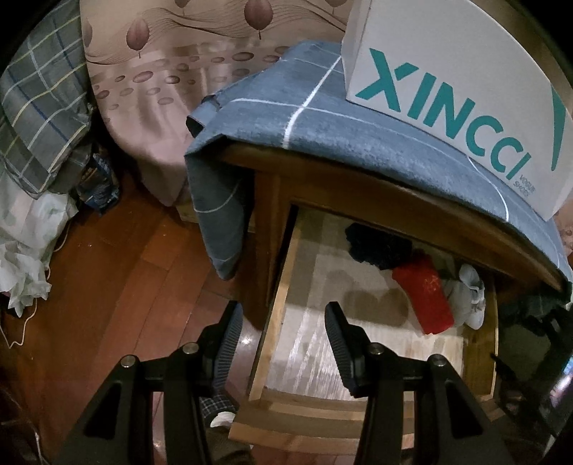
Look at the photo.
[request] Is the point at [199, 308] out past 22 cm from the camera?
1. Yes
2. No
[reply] 1.
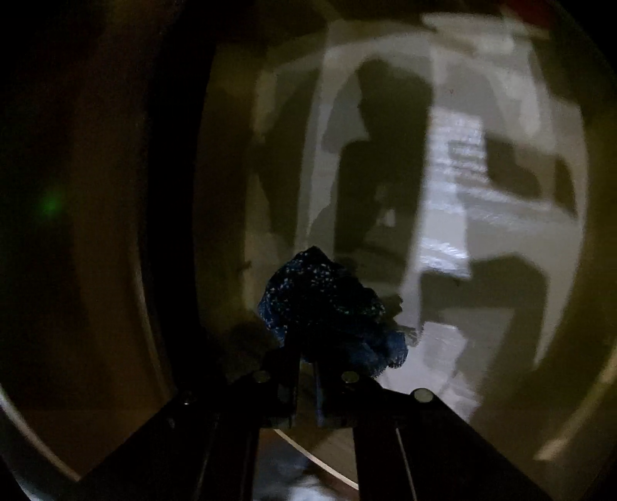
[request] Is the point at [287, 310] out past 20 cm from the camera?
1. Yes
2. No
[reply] 2.
